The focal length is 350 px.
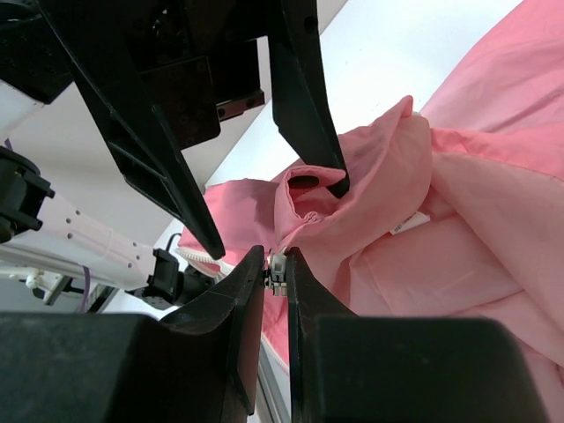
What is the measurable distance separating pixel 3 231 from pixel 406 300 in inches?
16.05

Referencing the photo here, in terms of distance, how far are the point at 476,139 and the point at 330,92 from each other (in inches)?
15.19

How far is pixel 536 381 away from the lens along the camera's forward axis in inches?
7.99

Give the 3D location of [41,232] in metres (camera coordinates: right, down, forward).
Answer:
(-0.292, 0.027, 0.402)

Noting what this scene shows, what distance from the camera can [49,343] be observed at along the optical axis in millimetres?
32

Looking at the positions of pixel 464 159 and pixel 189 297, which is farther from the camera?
pixel 189 297

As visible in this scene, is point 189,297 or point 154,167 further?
point 189,297

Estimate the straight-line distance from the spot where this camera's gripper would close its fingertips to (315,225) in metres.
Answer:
0.025

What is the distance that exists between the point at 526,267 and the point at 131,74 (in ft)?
0.829

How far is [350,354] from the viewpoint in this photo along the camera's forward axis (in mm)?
31

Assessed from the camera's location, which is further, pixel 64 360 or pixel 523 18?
pixel 523 18

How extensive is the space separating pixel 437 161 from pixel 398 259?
10.3 centimetres

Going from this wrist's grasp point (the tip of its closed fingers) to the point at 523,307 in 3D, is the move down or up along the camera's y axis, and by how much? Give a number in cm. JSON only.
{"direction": "down", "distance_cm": 4.5}

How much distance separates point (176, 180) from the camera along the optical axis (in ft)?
0.462

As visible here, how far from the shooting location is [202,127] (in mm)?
196

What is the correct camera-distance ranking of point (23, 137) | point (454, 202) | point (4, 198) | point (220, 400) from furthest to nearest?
point (23, 137), point (4, 198), point (454, 202), point (220, 400)

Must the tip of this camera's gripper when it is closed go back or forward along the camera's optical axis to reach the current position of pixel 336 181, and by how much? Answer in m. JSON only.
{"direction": "forward", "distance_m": 0.022}

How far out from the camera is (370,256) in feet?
0.932

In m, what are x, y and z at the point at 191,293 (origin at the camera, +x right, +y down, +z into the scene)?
(-0.177, 0.153, 0.623)

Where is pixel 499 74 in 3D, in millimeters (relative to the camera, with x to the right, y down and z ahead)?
(227, -146, 370)

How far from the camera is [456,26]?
1.624ft

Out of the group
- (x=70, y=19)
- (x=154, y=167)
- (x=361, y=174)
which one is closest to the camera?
(x=70, y=19)

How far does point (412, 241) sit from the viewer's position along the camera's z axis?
11.00 inches

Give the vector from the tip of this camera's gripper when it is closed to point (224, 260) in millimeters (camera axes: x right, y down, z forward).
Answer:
(-33, 12, 58)

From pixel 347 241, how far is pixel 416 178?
6.0cm

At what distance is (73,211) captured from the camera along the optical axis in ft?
1.461

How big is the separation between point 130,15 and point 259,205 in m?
0.107
